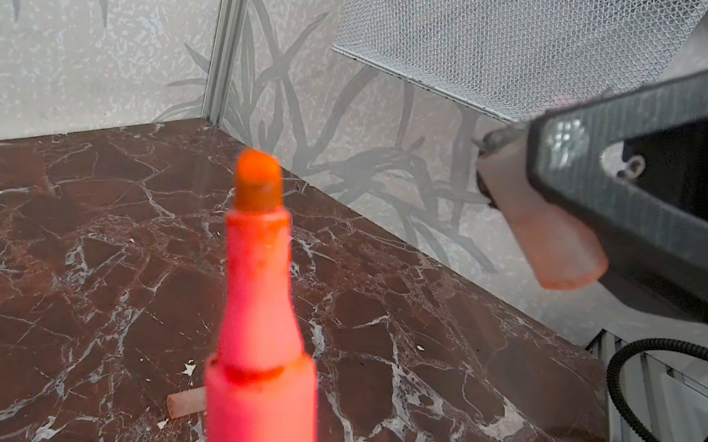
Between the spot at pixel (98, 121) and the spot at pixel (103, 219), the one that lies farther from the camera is the spot at pixel (98, 121).
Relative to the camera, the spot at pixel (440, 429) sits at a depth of 37.2 cm.
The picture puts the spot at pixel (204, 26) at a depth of 73.0 cm.
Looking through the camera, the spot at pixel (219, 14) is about 74.4 cm away.
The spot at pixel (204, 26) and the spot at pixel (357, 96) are 30.1 cm apart.
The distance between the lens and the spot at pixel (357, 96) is 71.5 cm.
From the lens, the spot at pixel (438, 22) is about 60.1 cm away.
